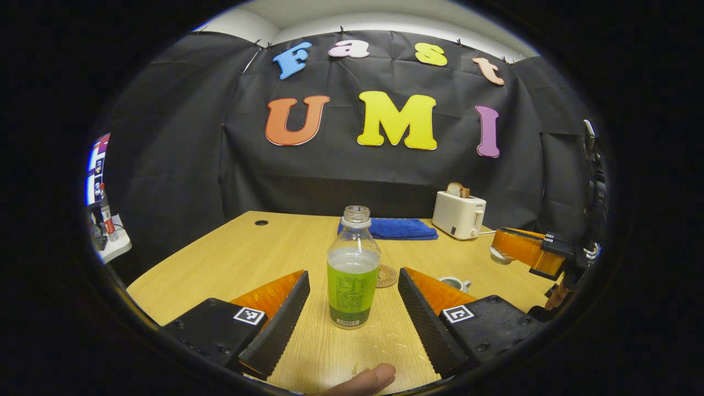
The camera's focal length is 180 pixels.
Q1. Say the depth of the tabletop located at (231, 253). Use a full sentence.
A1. The camera depth at the tabletop located at (231, 253) is 0.320 m.

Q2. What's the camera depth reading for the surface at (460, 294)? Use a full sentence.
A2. The distance between the lens and the surface at (460, 294) is 0.083 m.

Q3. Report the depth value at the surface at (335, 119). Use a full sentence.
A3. The estimated depth of the surface at (335, 119) from the camera is 0.601 m.

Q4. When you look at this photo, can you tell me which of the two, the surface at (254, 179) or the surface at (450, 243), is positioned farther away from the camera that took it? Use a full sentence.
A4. Comparing the surface at (254, 179) with the surface at (450, 243), the object at greater depth is the surface at (254, 179).

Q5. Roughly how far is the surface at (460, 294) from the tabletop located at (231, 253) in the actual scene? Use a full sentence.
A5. The distance of the surface at (460, 294) from the tabletop located at (231, 253) is about 0.427 m.

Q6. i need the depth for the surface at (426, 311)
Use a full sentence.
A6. In camera coordinates, the surface at (426, 311) has a depth of 0.074 m.

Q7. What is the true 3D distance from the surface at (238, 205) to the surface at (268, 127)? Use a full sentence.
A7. Taking depth into account, the surface at (238, 205) and the surface at (268, 127) are 0.416 m apart.

